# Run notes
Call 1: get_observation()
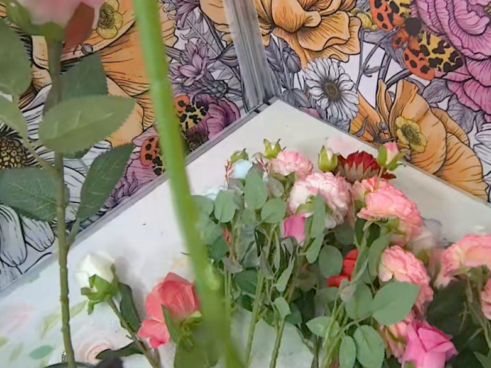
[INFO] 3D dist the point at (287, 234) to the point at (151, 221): 23.6cm
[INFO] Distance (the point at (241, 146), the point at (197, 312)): 30.1cm
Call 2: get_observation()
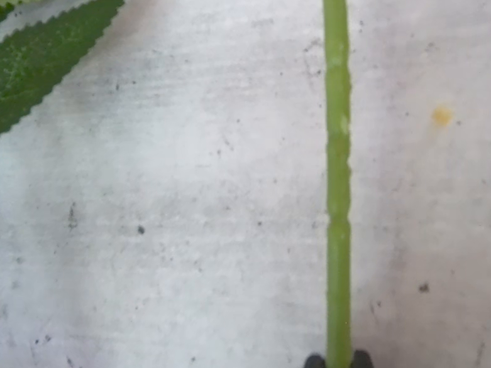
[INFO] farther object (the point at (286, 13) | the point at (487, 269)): the point at (286, 13)
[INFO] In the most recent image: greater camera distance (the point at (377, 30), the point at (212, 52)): the point at (212, 52)
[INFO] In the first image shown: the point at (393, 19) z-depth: 52.5cm
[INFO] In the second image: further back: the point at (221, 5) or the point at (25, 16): the point at (25, 16)
